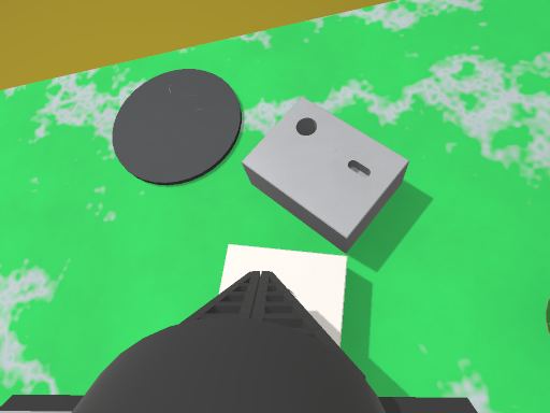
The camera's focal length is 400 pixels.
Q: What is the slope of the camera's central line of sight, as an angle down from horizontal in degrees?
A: 66 degrees
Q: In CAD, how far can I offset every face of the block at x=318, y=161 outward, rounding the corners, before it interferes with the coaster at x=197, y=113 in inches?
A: 1.1 inches
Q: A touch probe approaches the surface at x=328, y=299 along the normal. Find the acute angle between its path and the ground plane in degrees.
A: 90 degrees
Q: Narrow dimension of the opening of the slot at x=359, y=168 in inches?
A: 0.2 inches
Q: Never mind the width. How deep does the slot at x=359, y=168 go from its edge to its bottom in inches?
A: 0.3 inches
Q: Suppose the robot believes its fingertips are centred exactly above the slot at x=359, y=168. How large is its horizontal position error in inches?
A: 3.2 inches
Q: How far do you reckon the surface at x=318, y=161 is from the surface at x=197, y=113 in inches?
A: 4.2 inches
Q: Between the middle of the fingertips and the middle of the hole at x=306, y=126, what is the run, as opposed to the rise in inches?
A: 3.8 inches
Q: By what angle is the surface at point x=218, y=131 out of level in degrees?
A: 0 degrees
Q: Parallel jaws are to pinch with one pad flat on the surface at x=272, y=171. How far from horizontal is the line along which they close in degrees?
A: 90 degrees
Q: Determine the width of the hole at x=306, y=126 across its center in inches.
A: 0.5 inches
